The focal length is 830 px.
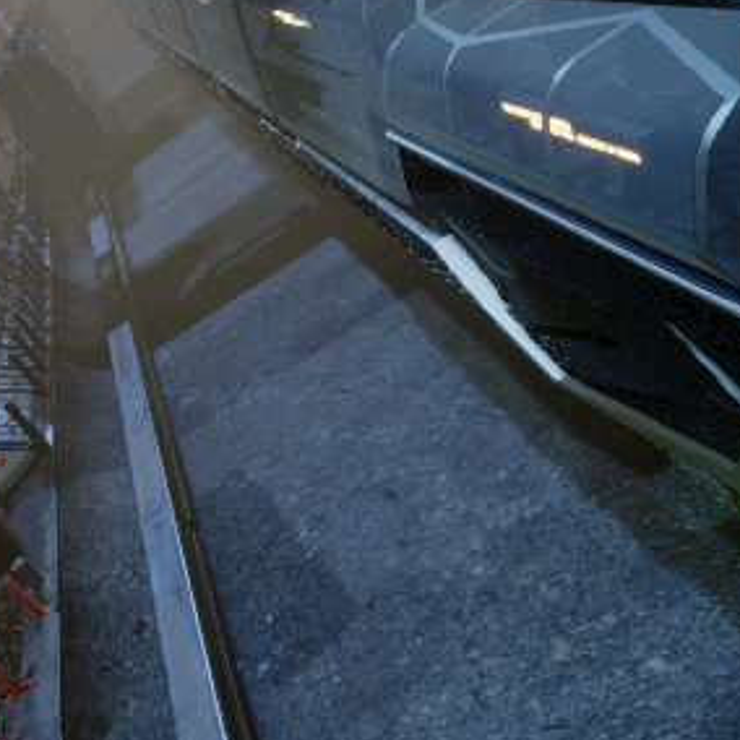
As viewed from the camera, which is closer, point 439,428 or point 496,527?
point 496,527

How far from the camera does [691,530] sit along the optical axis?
9639 mm

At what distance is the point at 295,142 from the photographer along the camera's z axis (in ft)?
54.9

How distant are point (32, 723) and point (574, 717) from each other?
6425mm

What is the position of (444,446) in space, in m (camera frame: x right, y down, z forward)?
(0.96, 1.15, 12.34)

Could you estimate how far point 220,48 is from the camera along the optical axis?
896 inches

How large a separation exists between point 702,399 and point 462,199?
136 inches

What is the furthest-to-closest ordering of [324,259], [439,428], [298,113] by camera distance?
[324,259] > [298,113] > [439,428]

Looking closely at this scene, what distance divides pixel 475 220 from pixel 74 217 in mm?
25744

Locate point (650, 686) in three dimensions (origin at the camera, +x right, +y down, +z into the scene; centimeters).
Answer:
(259, 307, 843)

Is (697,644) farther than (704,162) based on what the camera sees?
Yes

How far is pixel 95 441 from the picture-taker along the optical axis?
16257 mm

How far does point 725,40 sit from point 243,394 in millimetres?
9917

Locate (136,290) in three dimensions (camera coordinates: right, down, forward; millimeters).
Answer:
(-6647, -2193, 22860)

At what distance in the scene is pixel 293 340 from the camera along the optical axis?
16692mm

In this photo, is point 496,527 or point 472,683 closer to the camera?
point 472,683

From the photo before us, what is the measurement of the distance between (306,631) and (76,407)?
9.08 meters

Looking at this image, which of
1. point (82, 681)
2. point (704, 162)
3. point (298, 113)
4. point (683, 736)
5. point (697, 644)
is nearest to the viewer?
point (704, 162)

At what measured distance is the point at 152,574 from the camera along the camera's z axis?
38.2ft

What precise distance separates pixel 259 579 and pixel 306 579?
808 mm

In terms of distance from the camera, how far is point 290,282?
61.5 feet

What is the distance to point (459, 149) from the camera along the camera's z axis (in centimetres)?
827

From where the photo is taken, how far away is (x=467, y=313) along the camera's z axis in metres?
14.7
